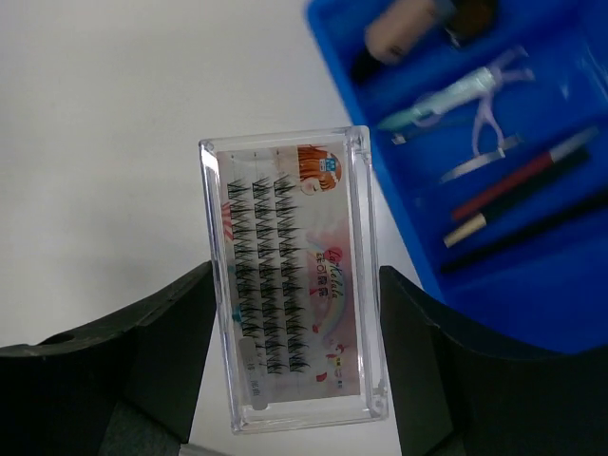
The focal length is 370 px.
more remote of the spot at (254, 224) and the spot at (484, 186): the spot at (484, 186)
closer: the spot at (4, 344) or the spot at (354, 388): the spot at (354, 388)
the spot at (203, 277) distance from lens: 131 millimetres
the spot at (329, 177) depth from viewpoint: 137 millimetres
